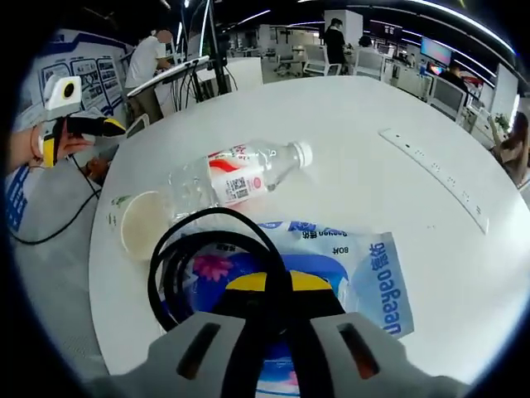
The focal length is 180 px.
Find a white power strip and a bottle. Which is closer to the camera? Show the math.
White power strip: pixel (396, 138), depth ≈ 27.3 cm
Bottle: pixel (240, 173), depth ≈ 16.1 cm
Compare the depths: 16.1 < 27.3
Closer: bottle
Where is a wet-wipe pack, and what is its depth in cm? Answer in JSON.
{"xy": [358, 263], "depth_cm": 13.2}
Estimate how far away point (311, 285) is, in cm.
8.5
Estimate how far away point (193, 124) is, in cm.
36.1
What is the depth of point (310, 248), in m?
0.15
